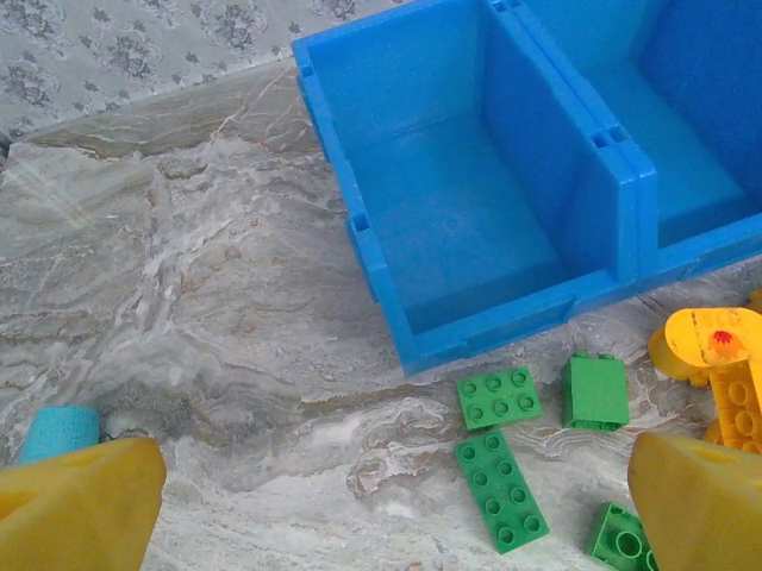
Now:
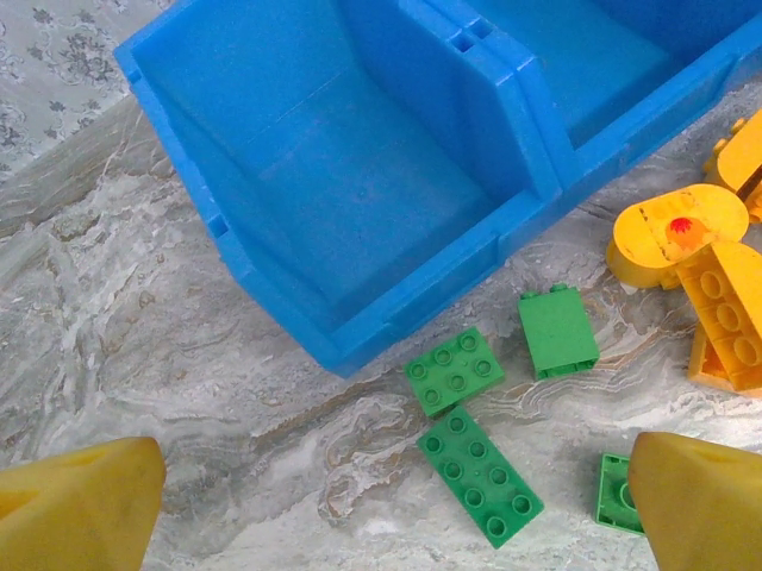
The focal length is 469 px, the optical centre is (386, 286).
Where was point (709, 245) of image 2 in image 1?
[746, 361]
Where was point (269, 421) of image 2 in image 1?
[321, 393]
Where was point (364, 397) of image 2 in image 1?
[411, 398]
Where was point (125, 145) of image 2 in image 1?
[244, 112]
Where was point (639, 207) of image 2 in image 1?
[692, 312]
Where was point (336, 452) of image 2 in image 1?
[374, 436]
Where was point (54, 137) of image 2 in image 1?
[177, 82]
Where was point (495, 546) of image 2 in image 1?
[500, 552]
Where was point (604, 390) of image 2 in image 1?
[619, 452]
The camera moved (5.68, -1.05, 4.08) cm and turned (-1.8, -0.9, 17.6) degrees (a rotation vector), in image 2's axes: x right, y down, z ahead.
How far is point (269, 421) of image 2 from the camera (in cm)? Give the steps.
In image 1: (321, 393)
Lens distortion: small
Without the rotation = (321, 393) rotated by (1.8, 0.9, -17.6) degrees = (362, 391)
Shift in x = 362 - 269 = 93 px
Pixels from centre = 362 - 386 = -24 px
Depth = (focal length * move right - pixels from centre * move ahead) / shift = (469 * 5.68 - (-24) * 4.08) / 93 = (2663.92 - (-97.92)) / 93 = 2761.84 / 93 = 29.7 cm
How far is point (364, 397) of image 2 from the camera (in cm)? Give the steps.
In image 1: (411, 398)
Lens distortion: small
Without the rotation = (411, 398) rotated by (1.8, 0.9, -17.6) degrees = (448, 369)
Shift in x = 448 - 364 = 84 px
Pixels from centre = 448 - 386 = 62 px
Depth = (focal length * move right - pixels from centre * move ahead) / shift = (469 * 5.68 - 62 * 4.08) / 84 = (2663.92 - 252.96) / 84 = 2410.96 / 84 = 28.7 cm
